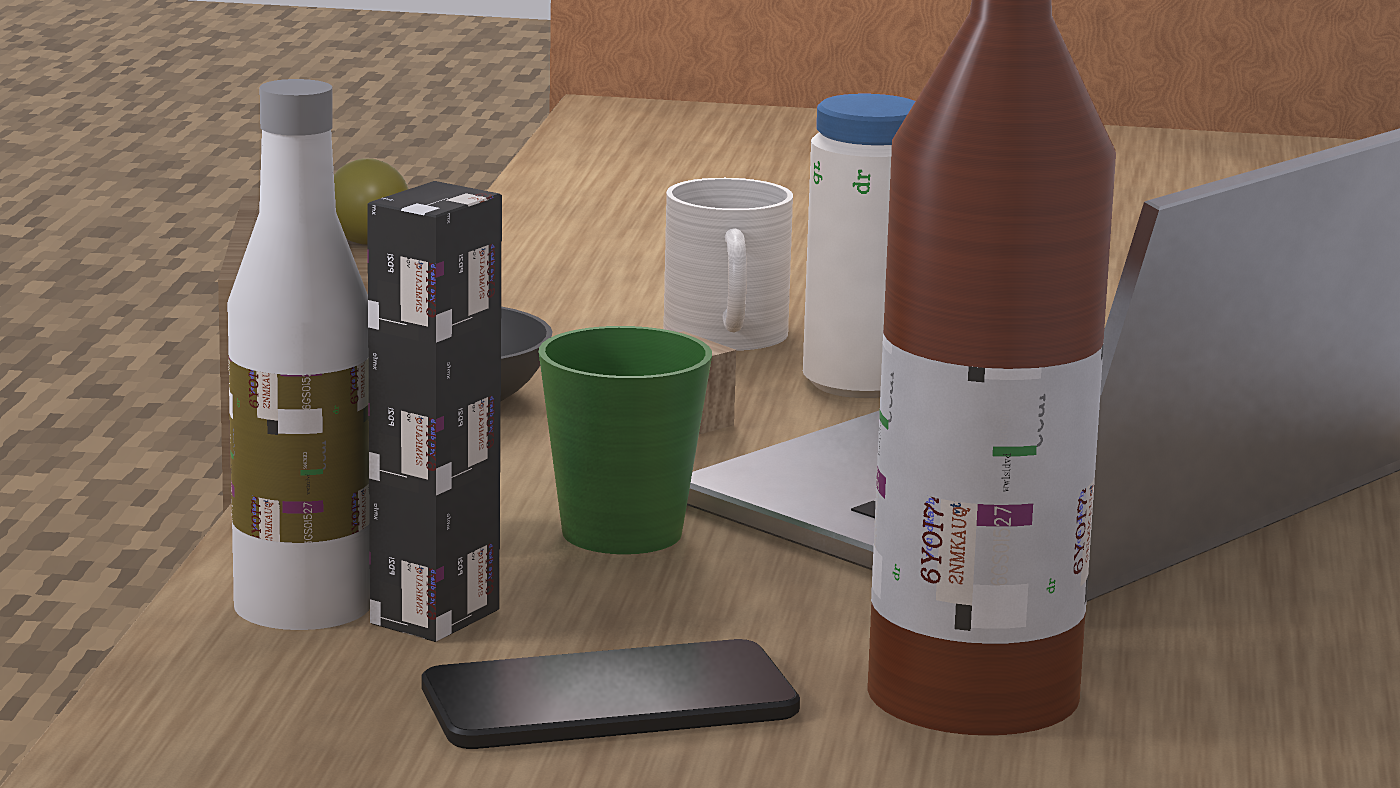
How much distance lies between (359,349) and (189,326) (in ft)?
9.562

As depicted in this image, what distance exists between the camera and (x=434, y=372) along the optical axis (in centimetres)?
135.8

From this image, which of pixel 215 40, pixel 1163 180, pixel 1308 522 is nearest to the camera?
pixel 1308 522

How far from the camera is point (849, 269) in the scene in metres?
1.701

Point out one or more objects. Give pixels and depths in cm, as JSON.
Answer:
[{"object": "cup", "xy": [623, 432], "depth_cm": 147.4}, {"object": "jar", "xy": [849, 241], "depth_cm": 169.6}]

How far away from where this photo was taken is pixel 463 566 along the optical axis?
1.402 metres

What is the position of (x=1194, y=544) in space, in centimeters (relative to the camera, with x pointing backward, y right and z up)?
(-150.9, 22.8, -6.9)

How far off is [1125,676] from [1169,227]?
19.1cm

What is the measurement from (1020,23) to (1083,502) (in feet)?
0.641

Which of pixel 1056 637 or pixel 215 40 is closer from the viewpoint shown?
pixel 1056 637

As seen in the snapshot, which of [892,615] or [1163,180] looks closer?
[892,615]

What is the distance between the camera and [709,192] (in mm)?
1839

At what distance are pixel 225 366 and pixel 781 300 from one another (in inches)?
34.24

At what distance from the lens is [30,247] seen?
4586mm

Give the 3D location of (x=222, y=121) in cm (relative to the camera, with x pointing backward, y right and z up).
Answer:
(-532.0, -77.5, 44.2)

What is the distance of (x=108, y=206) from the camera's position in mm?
4803

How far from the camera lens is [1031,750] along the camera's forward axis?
4.285ft

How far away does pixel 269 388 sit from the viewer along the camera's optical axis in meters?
1.373
